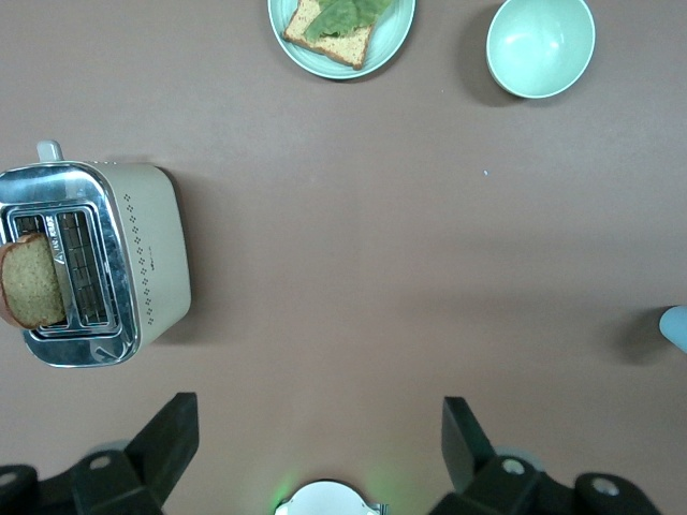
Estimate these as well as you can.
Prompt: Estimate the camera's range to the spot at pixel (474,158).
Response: 610 millimetres

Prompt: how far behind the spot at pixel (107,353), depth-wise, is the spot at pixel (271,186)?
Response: 118 millimetres

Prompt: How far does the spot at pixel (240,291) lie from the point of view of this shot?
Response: 670 millimetres

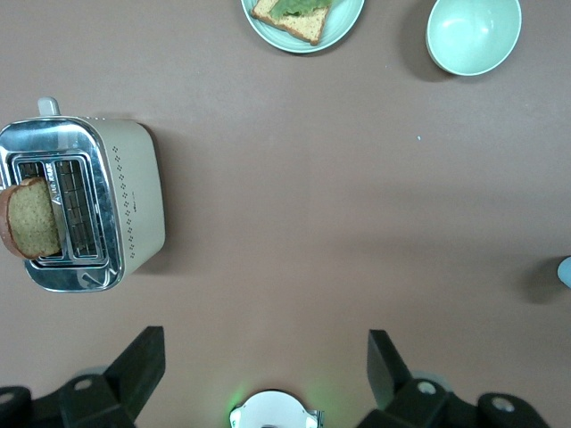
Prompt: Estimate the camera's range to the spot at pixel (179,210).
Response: 653 millimetres

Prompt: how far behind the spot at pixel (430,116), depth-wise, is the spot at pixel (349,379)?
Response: 130 millimetres

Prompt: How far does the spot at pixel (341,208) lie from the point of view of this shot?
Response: 636 millimetres

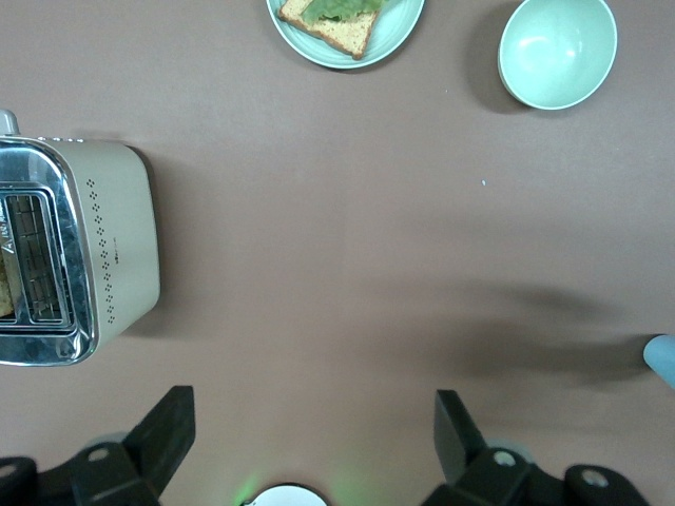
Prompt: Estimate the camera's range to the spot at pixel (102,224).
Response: 457 millimetres

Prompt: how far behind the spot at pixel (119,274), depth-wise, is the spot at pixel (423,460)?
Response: 190 millimetres

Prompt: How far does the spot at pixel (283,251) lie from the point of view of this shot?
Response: 600 millimetres

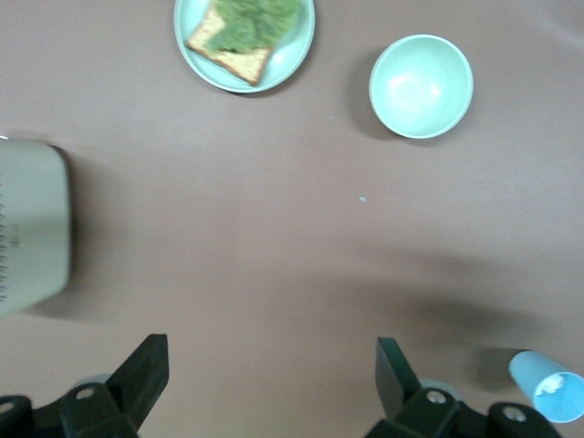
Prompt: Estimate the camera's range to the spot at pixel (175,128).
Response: 551 millimetres

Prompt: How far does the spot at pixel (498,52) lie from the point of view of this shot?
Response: 512 millimetres

